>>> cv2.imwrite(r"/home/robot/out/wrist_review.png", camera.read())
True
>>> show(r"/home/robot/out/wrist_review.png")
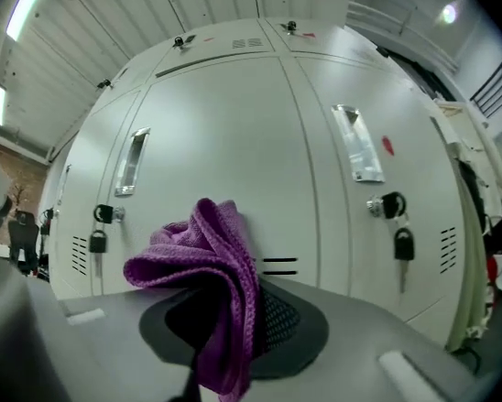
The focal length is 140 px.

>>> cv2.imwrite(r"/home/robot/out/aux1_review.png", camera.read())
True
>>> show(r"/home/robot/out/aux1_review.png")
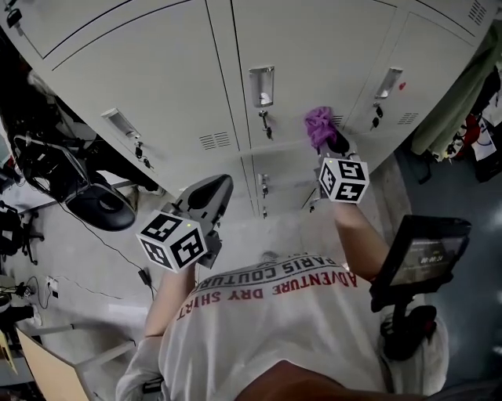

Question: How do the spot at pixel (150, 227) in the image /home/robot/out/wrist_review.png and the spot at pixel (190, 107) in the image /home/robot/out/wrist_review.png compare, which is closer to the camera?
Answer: the spot at pixel (150, 227) in the image /home/robot/out/wrist_review.png

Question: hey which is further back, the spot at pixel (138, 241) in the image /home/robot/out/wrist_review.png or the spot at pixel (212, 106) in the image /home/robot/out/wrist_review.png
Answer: the spot at pixel (212, 106) in the image /home/robot/out/wrist_review.png

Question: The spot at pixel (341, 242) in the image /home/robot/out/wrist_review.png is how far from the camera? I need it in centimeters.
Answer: around 11.2cm

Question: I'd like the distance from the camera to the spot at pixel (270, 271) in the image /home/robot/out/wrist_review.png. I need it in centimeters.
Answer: around 11.0cm

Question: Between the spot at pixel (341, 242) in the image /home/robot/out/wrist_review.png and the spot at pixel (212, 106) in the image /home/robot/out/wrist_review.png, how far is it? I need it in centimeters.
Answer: around 21.7cm

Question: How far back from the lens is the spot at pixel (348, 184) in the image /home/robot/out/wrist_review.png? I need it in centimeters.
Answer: around 12.4cm

